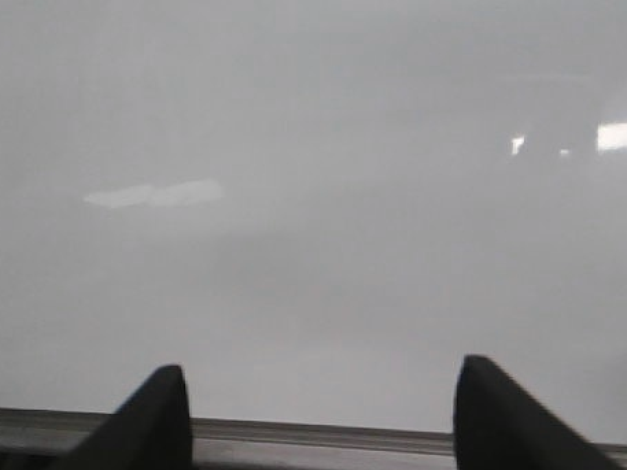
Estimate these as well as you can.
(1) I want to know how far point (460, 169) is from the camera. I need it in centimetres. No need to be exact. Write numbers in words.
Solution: twenty-five centimetres
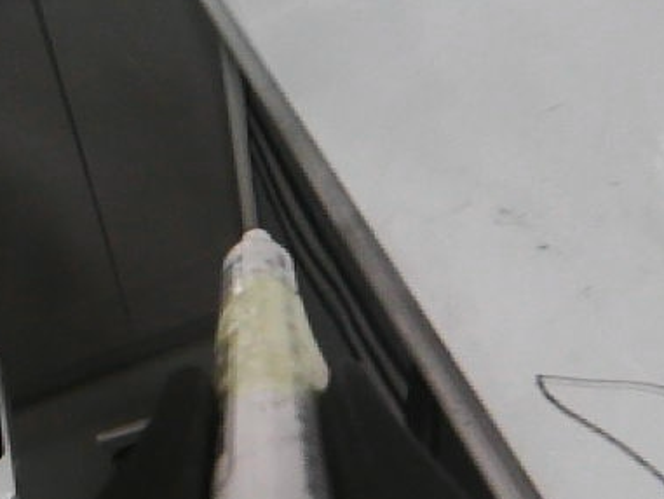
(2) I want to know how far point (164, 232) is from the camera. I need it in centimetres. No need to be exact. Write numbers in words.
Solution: one hundred twenty-five centimetres
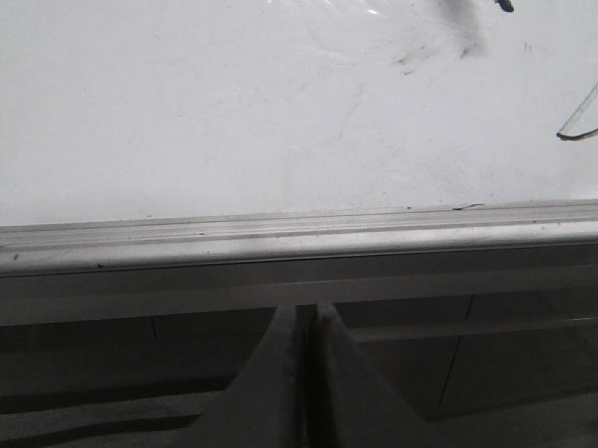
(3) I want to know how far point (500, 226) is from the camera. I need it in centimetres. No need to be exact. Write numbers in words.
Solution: twenty-three centimetres
